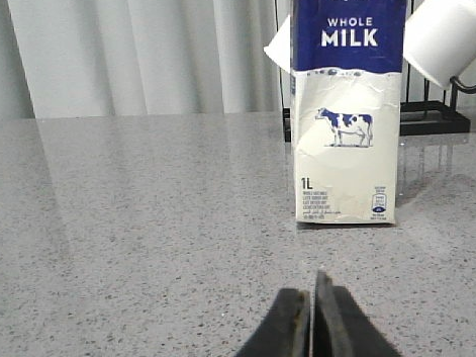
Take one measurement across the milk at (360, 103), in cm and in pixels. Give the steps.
Physical size ≈ 7.1 cm
Edge pixels: (292, 103), (399, 104)
Size in the image = √((399 - 292)² + (104 - 103)²) = 107 px
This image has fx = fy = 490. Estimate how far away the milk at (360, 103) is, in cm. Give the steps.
Distance = focal length × physical size / size in the image = 490 × 7.1 / 107 = 32.5 cm
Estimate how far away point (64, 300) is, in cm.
28.9
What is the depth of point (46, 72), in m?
0.738
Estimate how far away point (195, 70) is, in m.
0.753
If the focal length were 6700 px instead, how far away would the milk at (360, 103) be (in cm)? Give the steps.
Distance = focal length × physical size / size in the image = 6700 × 7.1 / 107 = 444.6 cm
